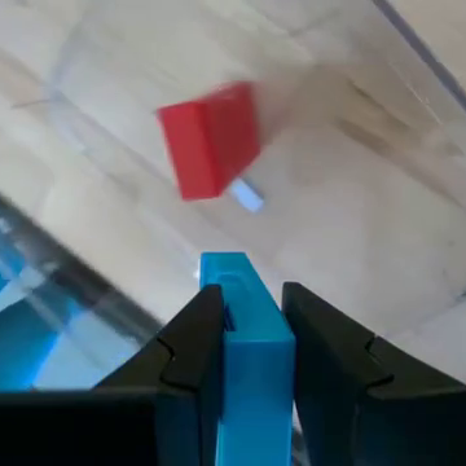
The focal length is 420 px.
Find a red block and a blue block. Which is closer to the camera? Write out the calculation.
Red block: pixel (211, 130), depth ≈ 14.4 cm
Blue block: pixel (260, 344), depth ≈ 8.2 cm
Depths: 8.2 < 14.4
Answer: blue block
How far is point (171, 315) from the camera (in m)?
0.272
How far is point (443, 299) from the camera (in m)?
0.204
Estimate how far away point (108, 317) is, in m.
0.291
